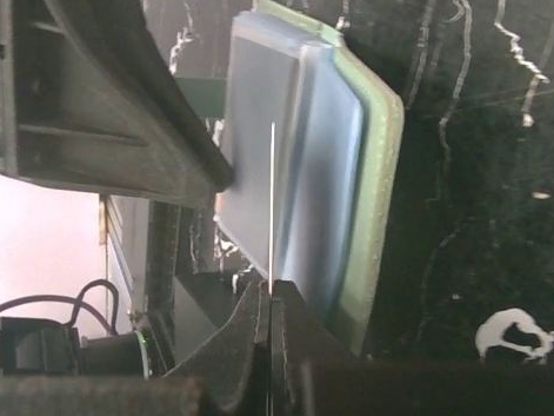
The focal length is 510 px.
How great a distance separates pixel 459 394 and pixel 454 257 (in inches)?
4.17

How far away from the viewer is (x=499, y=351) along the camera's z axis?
0.129 meters

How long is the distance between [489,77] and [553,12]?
0.066 ft

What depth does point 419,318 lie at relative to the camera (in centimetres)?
15.5

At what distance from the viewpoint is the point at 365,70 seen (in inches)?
5.77

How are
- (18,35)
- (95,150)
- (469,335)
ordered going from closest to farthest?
(469,335), (18,35), (95,150)

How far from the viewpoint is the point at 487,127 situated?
12.9cm

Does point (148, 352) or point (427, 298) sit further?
point (148, 352)

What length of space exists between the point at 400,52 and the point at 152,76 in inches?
4.25

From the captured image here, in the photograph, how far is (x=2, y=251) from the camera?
70.6 cm

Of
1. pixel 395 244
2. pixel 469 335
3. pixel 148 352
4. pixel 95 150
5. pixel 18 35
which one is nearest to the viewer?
pixel 469 335

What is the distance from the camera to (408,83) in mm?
154

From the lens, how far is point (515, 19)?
0.120 metres

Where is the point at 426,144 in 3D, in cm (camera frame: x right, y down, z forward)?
(4.3, -1.8, 14.9)

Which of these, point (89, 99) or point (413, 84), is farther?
point (89, 99)

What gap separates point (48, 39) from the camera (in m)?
0.196

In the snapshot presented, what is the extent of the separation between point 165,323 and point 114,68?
316 millimetres

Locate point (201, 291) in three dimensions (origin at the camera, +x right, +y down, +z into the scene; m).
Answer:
(-0.044, 0.049, 0.296)

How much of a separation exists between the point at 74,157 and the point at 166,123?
0.143 ft

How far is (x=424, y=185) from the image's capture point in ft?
0.493

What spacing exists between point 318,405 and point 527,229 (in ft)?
0.320

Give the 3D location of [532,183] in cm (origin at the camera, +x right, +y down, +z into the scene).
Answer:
(6.0, -0.6, 11.8)

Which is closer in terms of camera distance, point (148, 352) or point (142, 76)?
point (142, 76)
